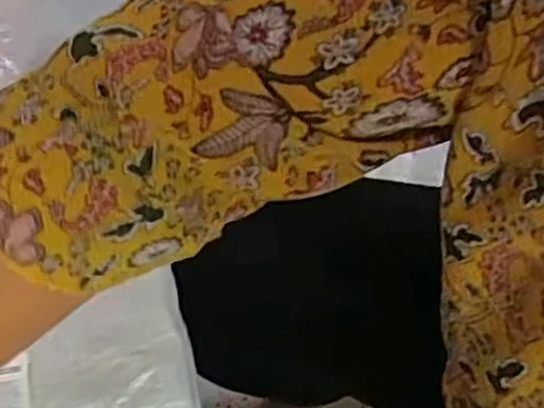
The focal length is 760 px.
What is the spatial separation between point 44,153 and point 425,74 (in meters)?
0.135

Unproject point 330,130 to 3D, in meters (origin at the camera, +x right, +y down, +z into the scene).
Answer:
(0.019, -0.026, 0.269)

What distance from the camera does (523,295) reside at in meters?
0.301

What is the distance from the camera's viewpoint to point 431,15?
24.0cm

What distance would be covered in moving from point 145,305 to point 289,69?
18.4cm

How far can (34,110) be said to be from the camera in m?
0.277

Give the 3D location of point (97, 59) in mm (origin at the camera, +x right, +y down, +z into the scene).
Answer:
(-66, -54, 279)

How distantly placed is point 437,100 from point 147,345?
202mm

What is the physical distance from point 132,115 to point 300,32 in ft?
0.212

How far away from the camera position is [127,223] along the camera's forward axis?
296mm

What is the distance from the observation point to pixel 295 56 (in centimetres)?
25.2

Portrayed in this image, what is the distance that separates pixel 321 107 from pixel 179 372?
17.5cm

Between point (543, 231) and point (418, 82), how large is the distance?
68 mm

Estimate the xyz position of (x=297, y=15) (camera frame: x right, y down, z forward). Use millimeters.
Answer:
(8, -61, 250)

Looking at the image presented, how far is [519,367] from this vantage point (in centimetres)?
30.8

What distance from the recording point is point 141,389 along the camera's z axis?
36.9 centimetres

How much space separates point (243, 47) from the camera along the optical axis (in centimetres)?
25.8

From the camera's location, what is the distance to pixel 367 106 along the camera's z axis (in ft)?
0.852
